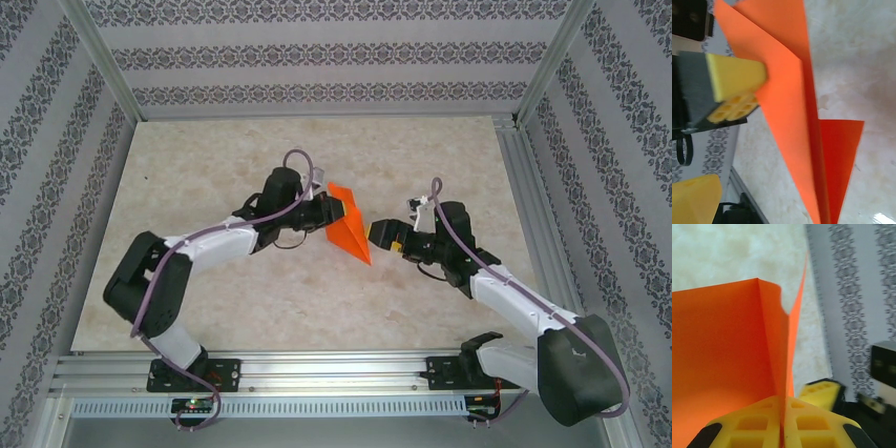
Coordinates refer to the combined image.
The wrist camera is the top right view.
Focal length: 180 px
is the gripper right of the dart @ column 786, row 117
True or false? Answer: true
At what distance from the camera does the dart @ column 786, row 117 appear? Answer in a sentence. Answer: The distance from the camera to the dart @ column 786, row 117 comes out to 12.3 cm.
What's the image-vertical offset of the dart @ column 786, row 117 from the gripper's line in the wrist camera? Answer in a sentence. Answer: In the gripper's frame, the dart @ column 786, row 117's up/down displacement from the approach line is 1.7 cm up.
